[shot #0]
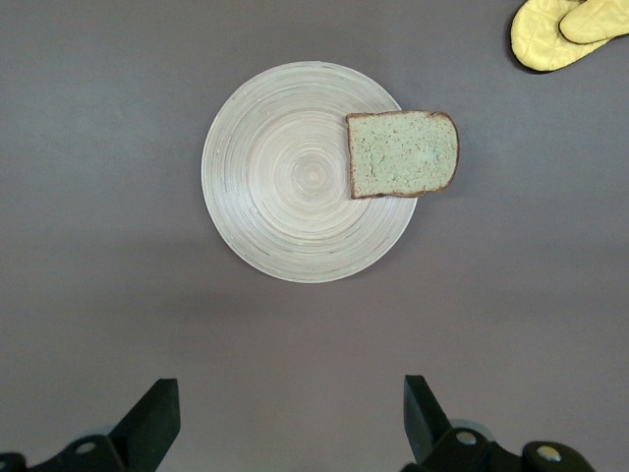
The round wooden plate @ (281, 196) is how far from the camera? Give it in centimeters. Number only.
55.7
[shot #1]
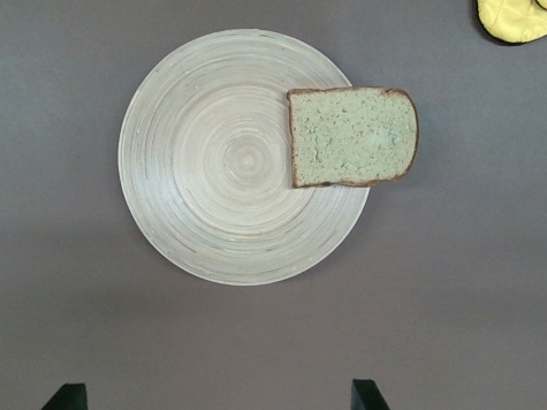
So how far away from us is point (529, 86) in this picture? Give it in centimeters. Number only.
55.7
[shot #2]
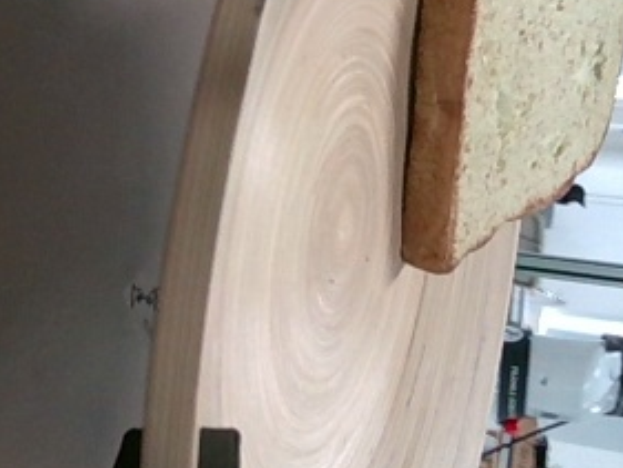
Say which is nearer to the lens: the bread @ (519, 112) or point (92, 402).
bread @ (519, 112)
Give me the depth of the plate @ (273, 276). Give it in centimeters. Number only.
20.3
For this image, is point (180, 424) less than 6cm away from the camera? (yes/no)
no
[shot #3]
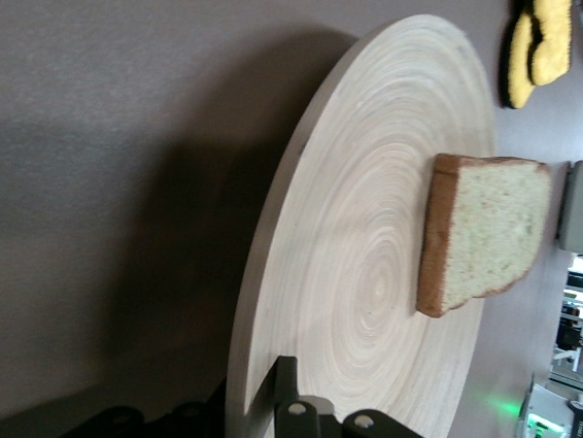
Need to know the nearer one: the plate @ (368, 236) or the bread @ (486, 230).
plate
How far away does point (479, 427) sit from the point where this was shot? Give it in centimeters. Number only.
64.7
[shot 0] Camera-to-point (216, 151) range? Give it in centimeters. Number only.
52.8
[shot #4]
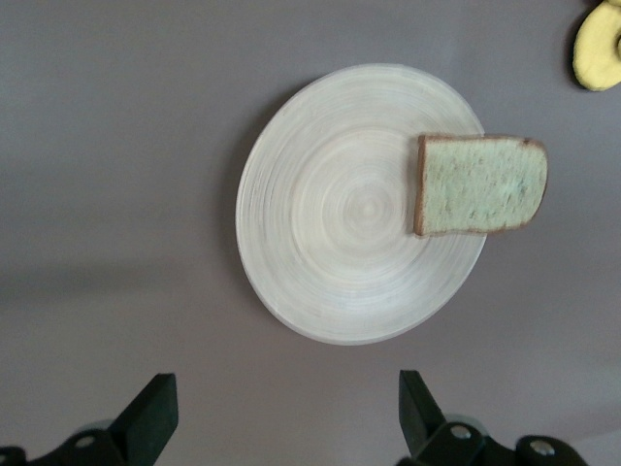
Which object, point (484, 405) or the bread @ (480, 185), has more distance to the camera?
point (484, 405)
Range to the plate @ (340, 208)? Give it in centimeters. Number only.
42.1
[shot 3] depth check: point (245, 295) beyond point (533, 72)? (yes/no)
no
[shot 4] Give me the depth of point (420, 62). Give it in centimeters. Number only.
41.3
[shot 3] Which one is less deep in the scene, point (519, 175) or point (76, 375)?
point (76, 375)
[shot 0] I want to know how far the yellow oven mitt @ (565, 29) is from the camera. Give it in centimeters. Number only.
49.0
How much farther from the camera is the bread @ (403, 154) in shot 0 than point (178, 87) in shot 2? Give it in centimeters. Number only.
10.7
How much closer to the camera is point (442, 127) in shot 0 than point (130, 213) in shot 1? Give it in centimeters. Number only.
9.9
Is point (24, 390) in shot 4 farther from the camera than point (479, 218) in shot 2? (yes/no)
yes
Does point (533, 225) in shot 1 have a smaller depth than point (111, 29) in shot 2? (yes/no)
no
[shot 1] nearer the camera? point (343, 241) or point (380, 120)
point (380, 120)
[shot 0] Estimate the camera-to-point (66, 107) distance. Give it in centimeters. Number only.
55.4
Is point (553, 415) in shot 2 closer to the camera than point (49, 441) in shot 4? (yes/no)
no
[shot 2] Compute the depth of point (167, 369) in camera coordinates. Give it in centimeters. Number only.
12.1
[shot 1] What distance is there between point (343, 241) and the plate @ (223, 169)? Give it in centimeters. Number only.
17.8
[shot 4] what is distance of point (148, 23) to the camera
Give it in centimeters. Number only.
32.8
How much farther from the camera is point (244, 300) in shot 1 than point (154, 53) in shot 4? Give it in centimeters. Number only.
25.2
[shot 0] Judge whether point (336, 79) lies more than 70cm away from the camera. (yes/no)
no
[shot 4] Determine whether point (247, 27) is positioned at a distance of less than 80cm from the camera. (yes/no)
yes
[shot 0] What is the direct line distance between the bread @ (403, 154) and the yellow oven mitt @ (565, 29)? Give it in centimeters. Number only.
26.5
